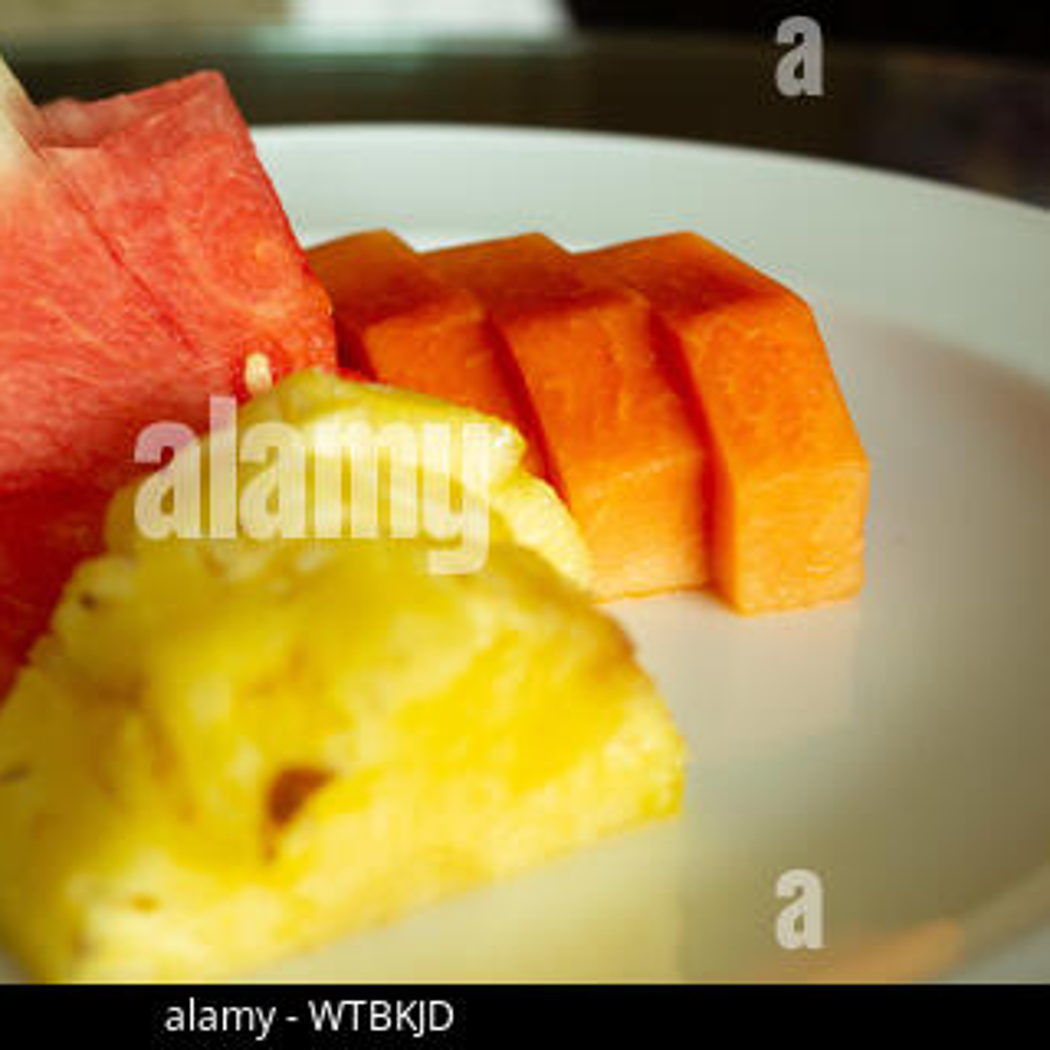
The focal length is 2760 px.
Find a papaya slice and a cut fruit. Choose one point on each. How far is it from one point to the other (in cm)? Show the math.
Papaya slice: at (598, 408), depth ≈ 38.2 cm
Cut fruit: at (293, 753), depth ≈ 29.6 cm
Difference across the image ≈ 5.8 cm
Depth difference = 38.2 - 29.6 = 8.6 cm
Straight-line distance = √(difference across the image² + depth difference²) = √(5.8² + 8.6²) = 10.4 cm
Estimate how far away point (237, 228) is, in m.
0.382
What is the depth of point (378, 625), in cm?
30.1
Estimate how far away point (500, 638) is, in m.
0.304
